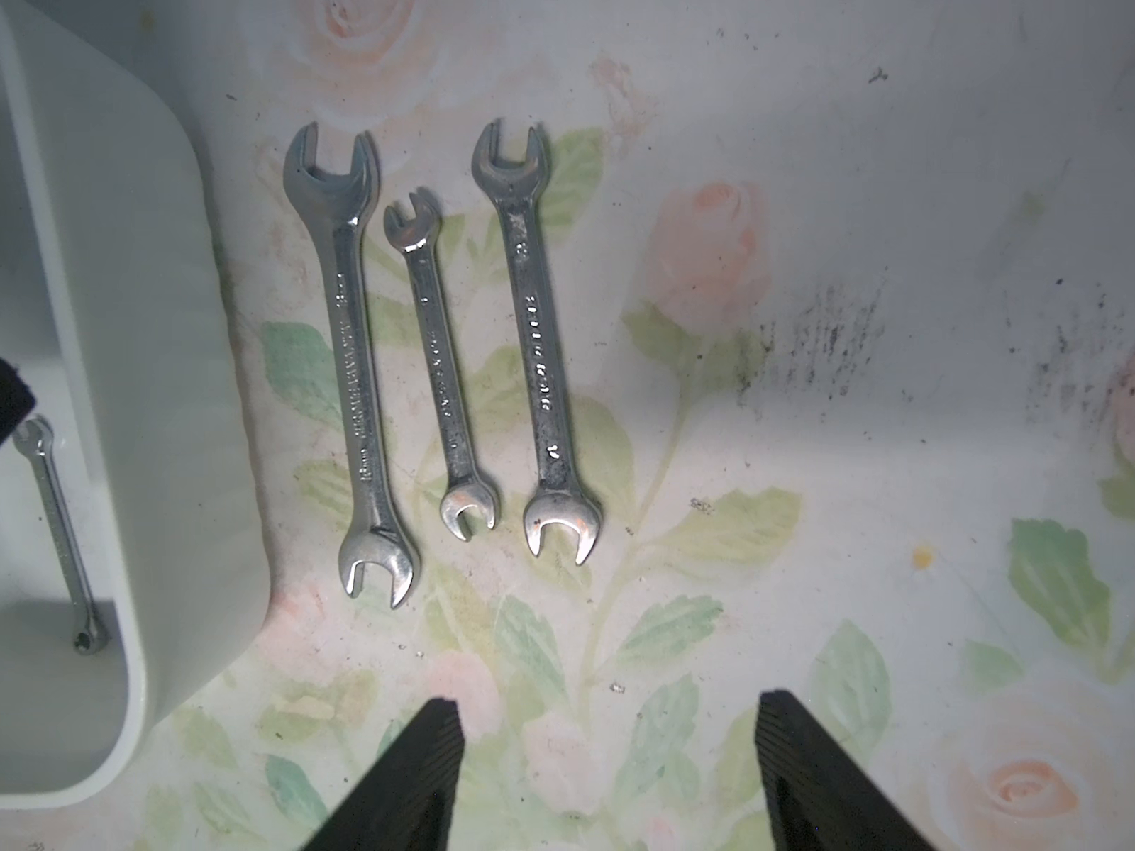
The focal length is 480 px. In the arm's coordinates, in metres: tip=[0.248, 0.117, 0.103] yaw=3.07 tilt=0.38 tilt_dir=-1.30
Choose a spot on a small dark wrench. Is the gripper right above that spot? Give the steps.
Small dark wrench: pixel (412, 235)
Going straight down, the gripper lands at: (625, 548)
Error right in the picture ≈ -0.081 m
Error up in the picture ≈ 0.110 m
Picture right, in the arm's axes = (cos(yaw), sin(yaw)) = (cos(3.07), sin(3.07)) = (-0.997, 0.072)
Picture up, in the arm's axes = (-sin(yaw), cos(yaw)) = (-0.072, -0.997)
Move = error right × picture right + error up × picture up = -0.081 × (-0.997, 0.072) + 0.110 × (-0.072, -0.997) = (0.073, -0.116) m
Target = tip + move = (0.248, 0.117) + (0.073, -0.116) = (0.321, 0.001) m
Length of the move = √(0.073² + (-0.116)²) = 0.137 m
Lined up (within 0.02 m)? 0.137 ≥ 0.02, so no
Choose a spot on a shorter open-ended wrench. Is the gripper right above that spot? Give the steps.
Shorter open-ended wrench: pixel (33, 438)
Going straight down, the gripper lands at: (625, 548)
Error right in the picture ≈ -0.256 m
Error up in the picture ≈ 0.036 m
Picture right, in the arm's axes = (cos(yaw), sin(yaw)) = (cos(3.07), sin(3.07)) = (-0.997, 0.072)
Picture up, in the arm's axes = (-sin(yaw), cos(yaw)) = (-0.072, -0.997)
Move = error right × picture right + error up × picture up = -0.256 × (-0.997, 0.072) + 0.036 × (-0.072, -0.997) = (0.253, -0.054) m
Target = tip + move = (0.248, 0.117) + (0.253, -0.054) = (0.501, 0.063) m
Length of the move = √(0.253² + (-0.054)²) = 0.259 m
Lined up (within 0.02 m)? 0.259 ≥ 0.02, so no
